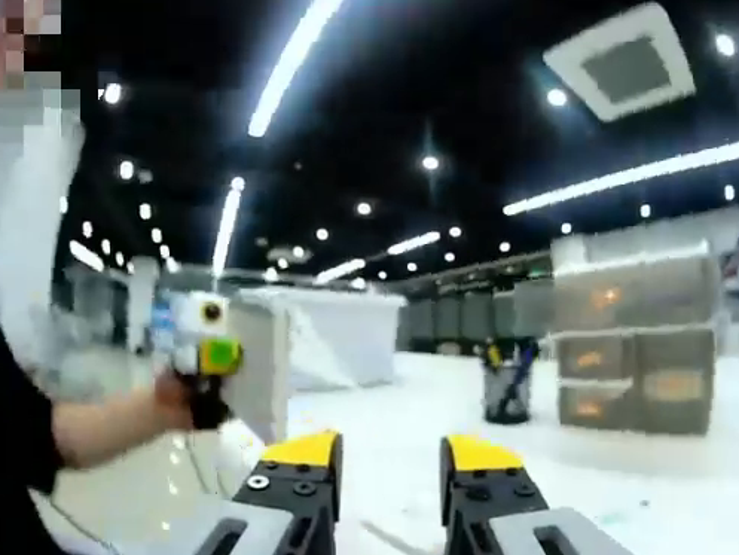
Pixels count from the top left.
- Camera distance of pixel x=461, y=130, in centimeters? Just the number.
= 275.3
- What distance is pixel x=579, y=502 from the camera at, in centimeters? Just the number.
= 16.2
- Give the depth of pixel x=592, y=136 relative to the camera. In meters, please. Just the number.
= 2.335
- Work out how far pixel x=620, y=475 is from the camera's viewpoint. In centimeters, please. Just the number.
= 17.7
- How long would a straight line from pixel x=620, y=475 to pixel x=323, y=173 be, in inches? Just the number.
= 154.9
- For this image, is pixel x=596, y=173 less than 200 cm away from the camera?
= no
